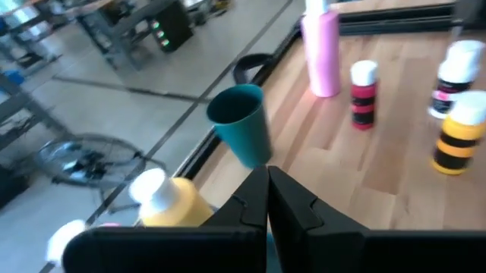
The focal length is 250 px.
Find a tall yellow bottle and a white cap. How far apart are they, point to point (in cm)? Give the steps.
Tall yellow bottle: at (175, 207), depth ≈ 19.0 cm
White cap: at (363, 68), depth ≈ 30.4 cm
Gap across the image ≈ 24.6 cm
Depth gap = 30.4 - 19.0 = 11.4 cm
Straight-line distance = √(gap across the image² + depth gap²) = √(24.6² + 11.4²) = 27.1 cm
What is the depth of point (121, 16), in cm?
309.9
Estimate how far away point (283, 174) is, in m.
0.094
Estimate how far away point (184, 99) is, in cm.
238.3
